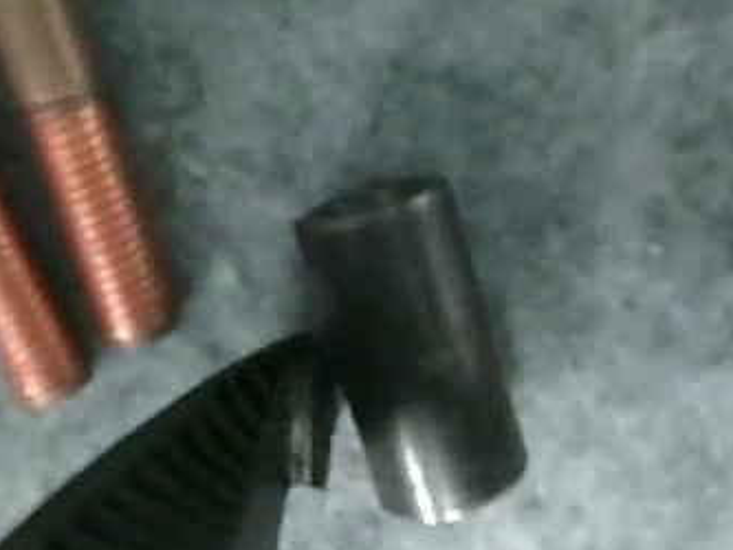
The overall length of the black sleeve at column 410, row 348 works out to 38 mm.
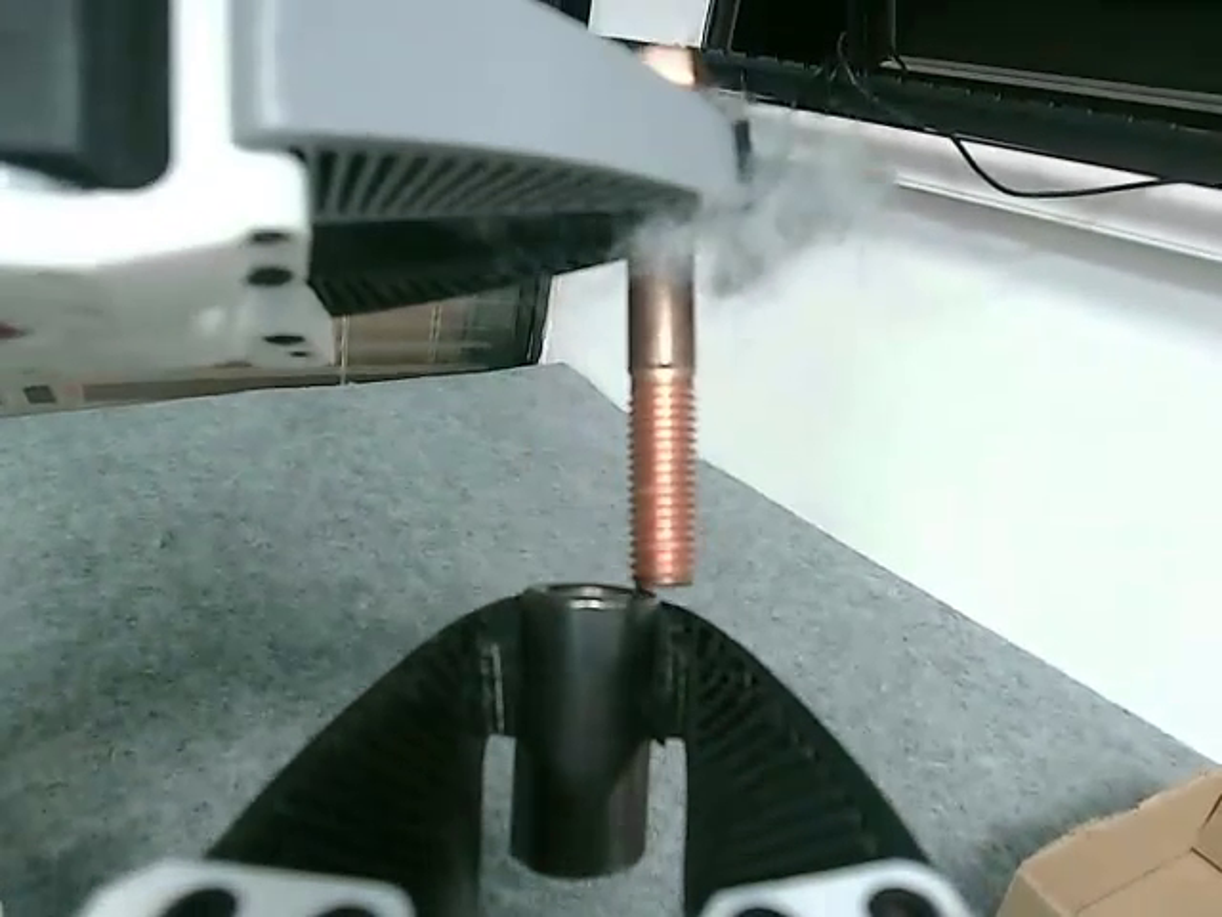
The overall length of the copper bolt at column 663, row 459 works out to 48 mm.
